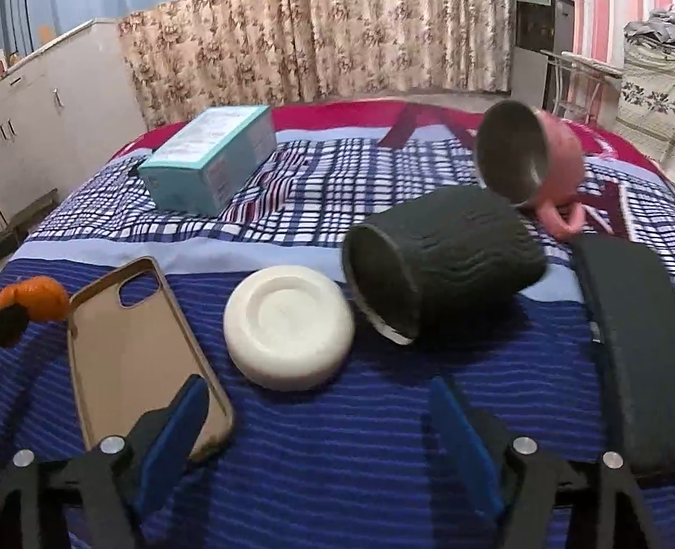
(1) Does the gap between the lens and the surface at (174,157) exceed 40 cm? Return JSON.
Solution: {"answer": false}
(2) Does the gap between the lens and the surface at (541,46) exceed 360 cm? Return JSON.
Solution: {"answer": false}
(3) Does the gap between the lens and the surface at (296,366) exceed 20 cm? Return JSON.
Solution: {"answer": false}
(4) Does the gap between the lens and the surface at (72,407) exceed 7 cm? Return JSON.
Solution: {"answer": true}
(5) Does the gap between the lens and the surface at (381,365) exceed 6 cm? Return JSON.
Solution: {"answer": true}
